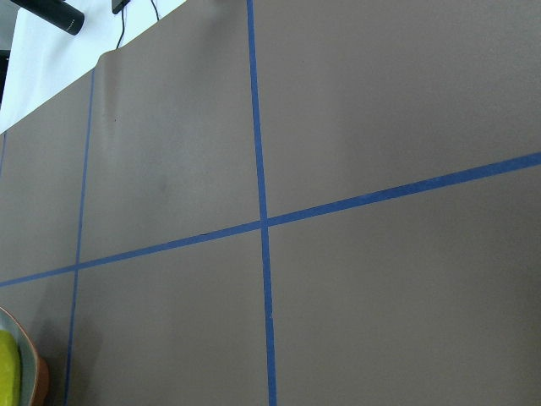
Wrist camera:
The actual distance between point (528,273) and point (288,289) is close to 8.6 in.
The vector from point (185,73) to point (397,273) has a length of 17.1 in.
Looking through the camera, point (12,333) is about 25.7 in away.
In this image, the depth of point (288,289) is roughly 16.3 in.
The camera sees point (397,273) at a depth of 13.9 in.
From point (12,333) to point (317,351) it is 22.0 in.
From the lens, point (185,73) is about 23.6 in away.
